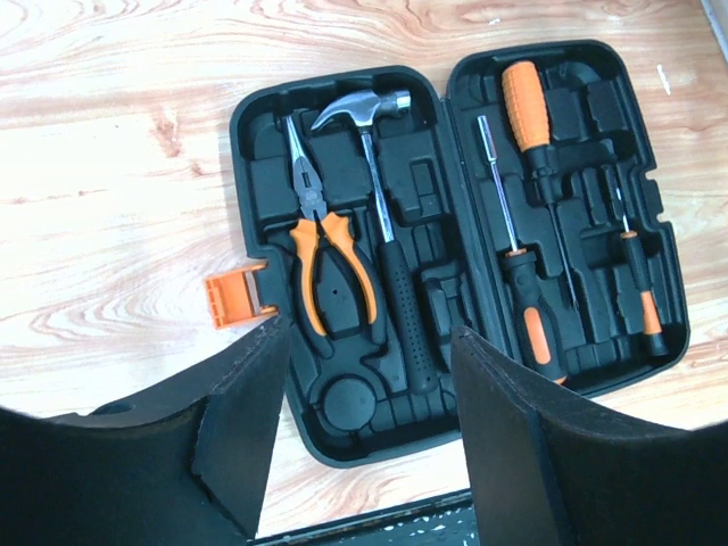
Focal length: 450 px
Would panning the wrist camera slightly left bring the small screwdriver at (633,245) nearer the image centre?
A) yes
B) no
B
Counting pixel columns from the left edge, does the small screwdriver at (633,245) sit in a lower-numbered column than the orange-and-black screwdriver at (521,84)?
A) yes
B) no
B
